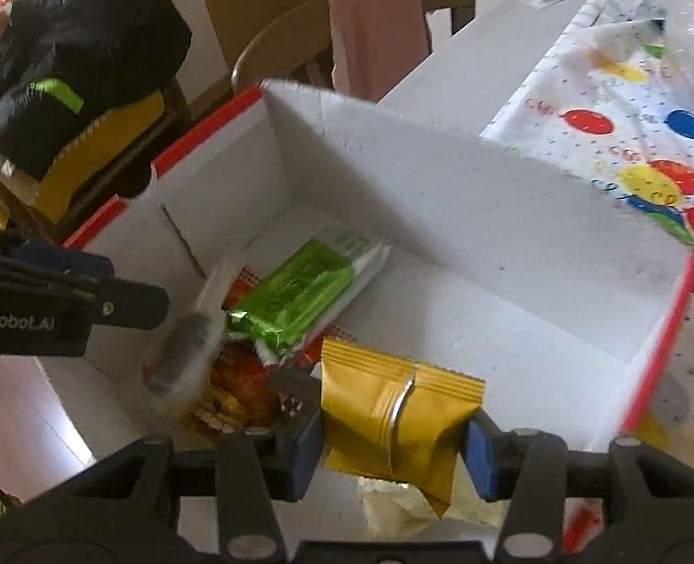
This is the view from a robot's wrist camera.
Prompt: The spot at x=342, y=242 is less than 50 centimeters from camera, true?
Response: Yes

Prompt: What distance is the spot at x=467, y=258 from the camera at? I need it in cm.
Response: 26

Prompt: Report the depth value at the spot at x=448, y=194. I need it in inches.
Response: 9

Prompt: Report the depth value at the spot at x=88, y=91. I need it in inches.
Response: 48

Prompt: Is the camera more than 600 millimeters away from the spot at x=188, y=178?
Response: No

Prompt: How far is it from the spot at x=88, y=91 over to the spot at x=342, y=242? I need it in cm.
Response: 138

